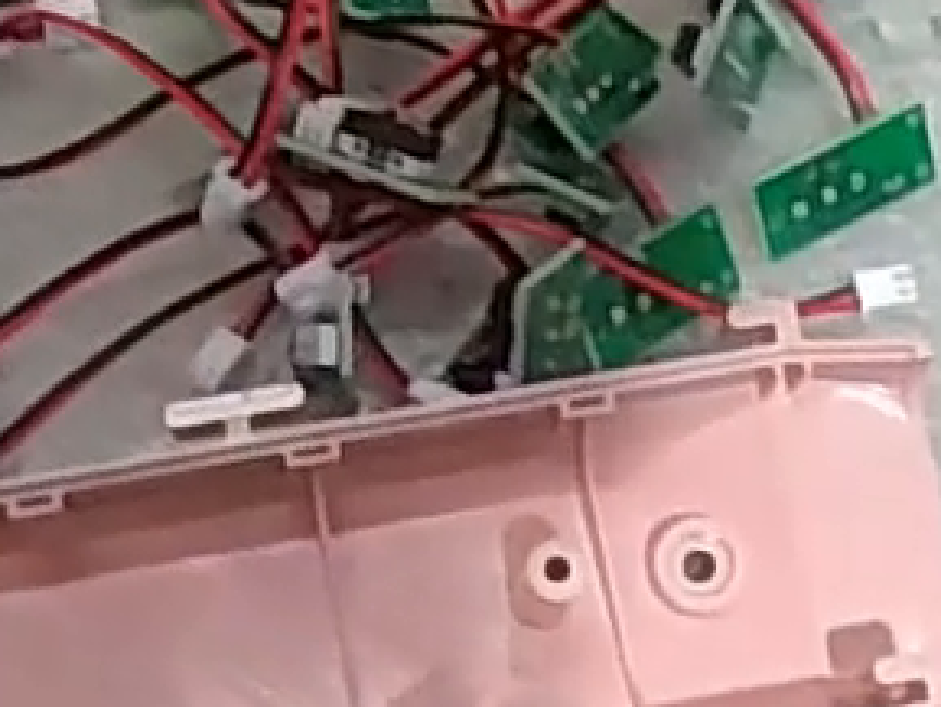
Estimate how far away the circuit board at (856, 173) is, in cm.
30.4
